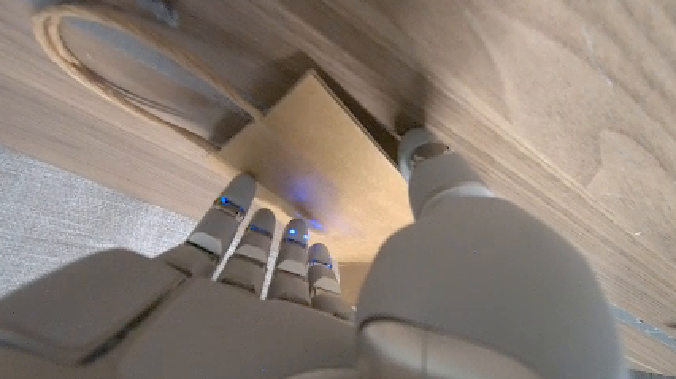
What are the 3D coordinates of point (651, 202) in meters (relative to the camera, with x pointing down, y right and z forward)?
(0.006, 0.138, 0.152)

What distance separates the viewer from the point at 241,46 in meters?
0.133

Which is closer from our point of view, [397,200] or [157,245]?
[397,200]

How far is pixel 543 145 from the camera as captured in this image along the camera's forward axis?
0.138 meters

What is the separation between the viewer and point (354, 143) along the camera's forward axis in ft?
0.490

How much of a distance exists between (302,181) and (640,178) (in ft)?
0.473

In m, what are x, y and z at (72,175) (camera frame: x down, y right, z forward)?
(-0.011, -0.252, 0.344)

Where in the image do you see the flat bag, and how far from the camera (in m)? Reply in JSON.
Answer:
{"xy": [308, 141], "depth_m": 0.153}

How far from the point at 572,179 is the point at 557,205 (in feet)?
0.084

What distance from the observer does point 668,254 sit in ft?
0.620

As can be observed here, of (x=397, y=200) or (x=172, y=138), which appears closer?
(x=397, y=200)

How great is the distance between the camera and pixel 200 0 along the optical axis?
0.120 meters

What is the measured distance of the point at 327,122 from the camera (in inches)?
5.65

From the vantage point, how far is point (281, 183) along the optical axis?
180mm

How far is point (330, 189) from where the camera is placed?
0.581 ft

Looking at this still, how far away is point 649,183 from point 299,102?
0.475 ft

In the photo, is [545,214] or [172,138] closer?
[545,214]

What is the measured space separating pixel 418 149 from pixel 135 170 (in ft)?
0.799
